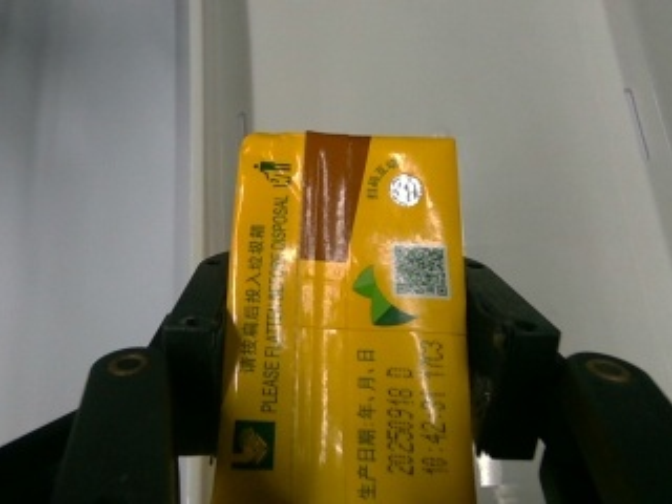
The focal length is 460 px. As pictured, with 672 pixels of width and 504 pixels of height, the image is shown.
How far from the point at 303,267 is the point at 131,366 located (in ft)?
0.105

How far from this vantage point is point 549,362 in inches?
2.84

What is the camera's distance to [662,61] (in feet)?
0.710

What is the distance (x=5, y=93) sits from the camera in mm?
202

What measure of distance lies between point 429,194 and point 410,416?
0.128 ft

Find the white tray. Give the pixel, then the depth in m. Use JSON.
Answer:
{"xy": [435, 72], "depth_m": 0.222}

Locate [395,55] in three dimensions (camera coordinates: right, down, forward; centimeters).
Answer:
(2.8, -9.5, 22.4)

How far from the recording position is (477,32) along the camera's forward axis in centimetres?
23.0

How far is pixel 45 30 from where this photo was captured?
8.32 inches

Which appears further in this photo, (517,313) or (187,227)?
(187,227)

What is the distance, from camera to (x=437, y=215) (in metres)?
0.084

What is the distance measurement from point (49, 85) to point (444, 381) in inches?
8.83

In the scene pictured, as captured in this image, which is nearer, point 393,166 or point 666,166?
point 393,166

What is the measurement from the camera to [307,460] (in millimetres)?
71

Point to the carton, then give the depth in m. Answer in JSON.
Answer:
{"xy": [349, 324], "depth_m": 0.078}

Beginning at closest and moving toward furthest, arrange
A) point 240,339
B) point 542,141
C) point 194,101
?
point 240,339, point 194,101, point 542,141

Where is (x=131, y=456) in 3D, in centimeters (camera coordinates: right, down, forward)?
(-2.3, 2.3, 4.9)

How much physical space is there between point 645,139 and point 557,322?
9.7cm

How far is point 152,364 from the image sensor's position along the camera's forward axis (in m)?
0.065
